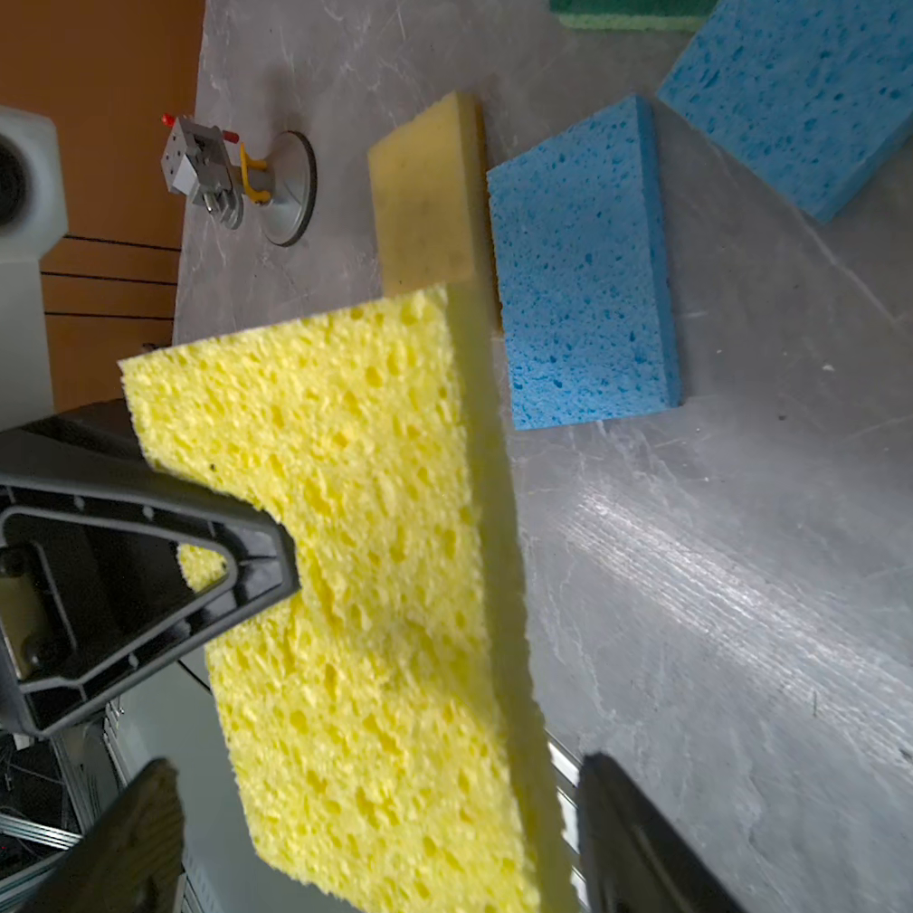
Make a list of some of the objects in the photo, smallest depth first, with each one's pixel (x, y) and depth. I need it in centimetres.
1. blue sponge: [577, 223]; 26.4 cm
2. small metal suction mount: [211, 166]; 40.2 cm

